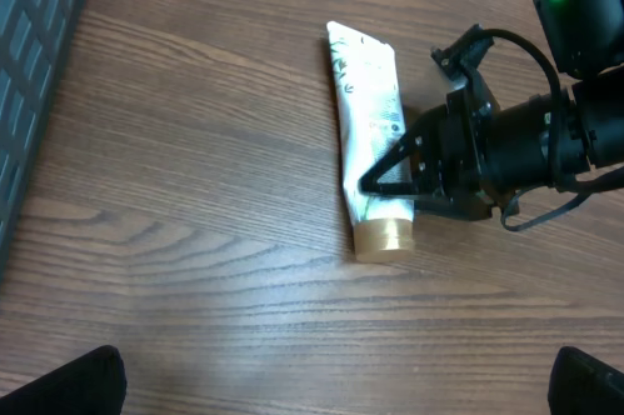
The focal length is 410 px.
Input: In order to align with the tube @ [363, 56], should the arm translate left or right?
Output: right
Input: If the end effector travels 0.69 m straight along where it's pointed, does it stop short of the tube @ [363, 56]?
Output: no
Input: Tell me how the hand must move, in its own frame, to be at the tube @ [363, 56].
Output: 0.028 m to the right, then 0.049 m up, then 0.314 m forward
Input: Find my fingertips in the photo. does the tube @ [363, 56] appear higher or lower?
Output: higher
